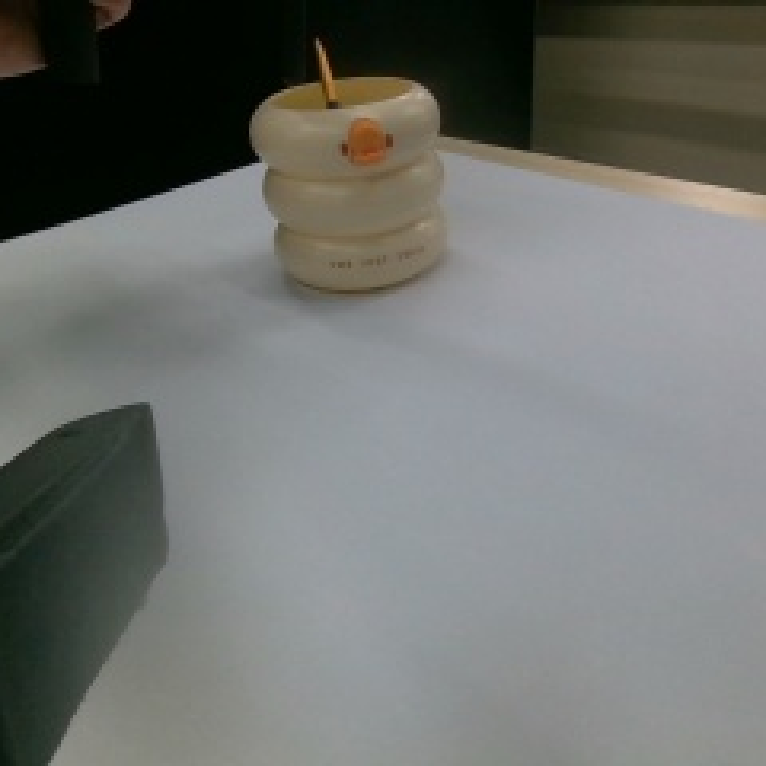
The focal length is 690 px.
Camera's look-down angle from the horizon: 33 deg
